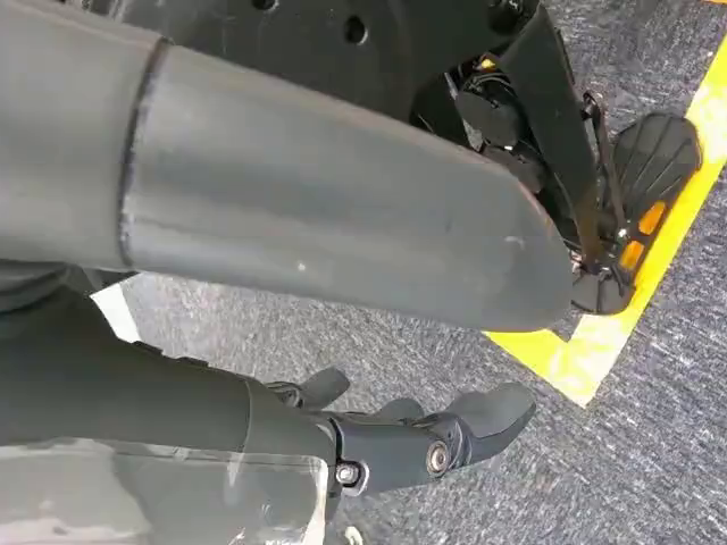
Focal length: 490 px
**Question:** what is distance of the spot at pixel (713, 189) to the camera
A: 324 millimeters
B: 709 millimeters
**Answer:** A: 324 millimeters

**Question:** Let me know the depth of the spot at pixel (453, 357).
A: 276 millimeters
B: 83 millimeters
C: 151 millimeters
D: 502 millimeters
**Answer:** D: 502 millimeters

**Question:** how far behind the spot at pixel (531, 131), depth-wise, is the spot at pixel (544, 370)?
A: 90 millimeters
B: 339 millimeters
C: 174 millimeters
**Answer:** C: 174 millimeters

**Question:** Is it the spot at pixel (233, 365) or the spot at pixel (596, 395) that's closer to the camera?
A: the spot at pixel (233, 365)
B: the spot at pixel (596, 395)
**Answer:** B: the spot at pixel (596, 395)

